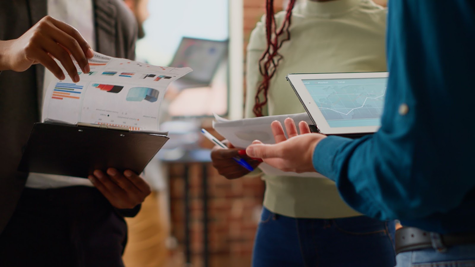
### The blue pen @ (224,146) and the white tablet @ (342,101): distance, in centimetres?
Roughly 31.4 cm.

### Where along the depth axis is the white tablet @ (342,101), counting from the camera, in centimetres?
Roughly 99.0 cm.

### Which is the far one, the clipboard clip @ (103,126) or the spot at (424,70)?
The clipboard clip @ (103,126).

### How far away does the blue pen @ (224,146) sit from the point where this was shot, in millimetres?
Roughly 1200 mm.

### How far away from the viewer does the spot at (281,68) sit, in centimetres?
Roughly 130.1 cm.

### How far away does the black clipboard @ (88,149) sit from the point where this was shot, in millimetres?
Roughly 1084 mm.

